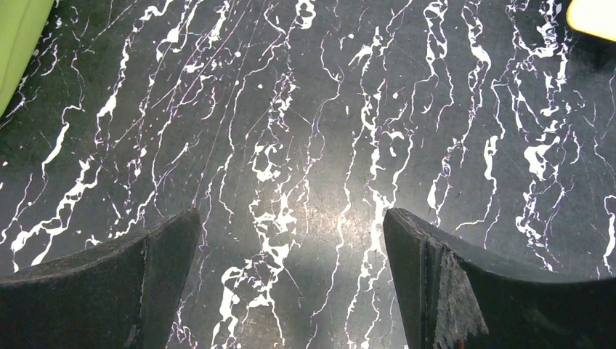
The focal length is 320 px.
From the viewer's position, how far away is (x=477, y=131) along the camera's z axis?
1.171 feet

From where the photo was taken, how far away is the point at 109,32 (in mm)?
365

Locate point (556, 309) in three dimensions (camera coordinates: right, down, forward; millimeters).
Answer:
(40, 22, 51)

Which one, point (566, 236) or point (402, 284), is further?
point (566, 236)

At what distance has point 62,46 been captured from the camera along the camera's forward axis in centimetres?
35.9

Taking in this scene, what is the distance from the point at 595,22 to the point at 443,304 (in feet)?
1.451

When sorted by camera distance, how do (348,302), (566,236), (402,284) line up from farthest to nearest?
(566,236) → (348,302) → (402,284)

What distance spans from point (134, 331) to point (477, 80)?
1.339 feet

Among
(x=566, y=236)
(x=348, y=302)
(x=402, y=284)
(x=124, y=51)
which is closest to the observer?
(x=402, y=284)

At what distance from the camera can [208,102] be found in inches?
13.87

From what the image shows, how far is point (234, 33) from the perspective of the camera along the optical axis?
37.1 centimetres

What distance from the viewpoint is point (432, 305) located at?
0.096m

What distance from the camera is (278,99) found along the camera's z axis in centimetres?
35.6

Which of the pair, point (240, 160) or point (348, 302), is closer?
point (348, 302)

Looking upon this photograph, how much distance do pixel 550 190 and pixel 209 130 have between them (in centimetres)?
38.4

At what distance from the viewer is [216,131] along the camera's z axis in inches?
13.61

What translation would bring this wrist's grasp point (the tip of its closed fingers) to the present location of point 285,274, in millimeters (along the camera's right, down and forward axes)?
(-15, 81, 169)

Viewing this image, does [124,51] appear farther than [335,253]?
Yes

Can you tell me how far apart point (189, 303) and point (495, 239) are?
323 millimetres

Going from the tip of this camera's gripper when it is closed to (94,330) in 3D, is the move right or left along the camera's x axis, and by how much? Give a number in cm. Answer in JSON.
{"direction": "left", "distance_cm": 4.2}

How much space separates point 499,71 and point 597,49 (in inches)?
5.13

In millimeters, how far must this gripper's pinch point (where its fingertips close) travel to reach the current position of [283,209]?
184

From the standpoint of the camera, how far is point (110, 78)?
0.353m

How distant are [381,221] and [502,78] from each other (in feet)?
0.752

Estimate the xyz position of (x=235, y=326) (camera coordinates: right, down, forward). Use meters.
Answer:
(-0.071, 0.145, 0.307)

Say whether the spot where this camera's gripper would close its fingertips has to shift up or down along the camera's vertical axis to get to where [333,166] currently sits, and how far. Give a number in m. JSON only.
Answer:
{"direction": "up", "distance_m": 0.030}

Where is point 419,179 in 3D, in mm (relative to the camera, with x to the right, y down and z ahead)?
(121, 2, 343)
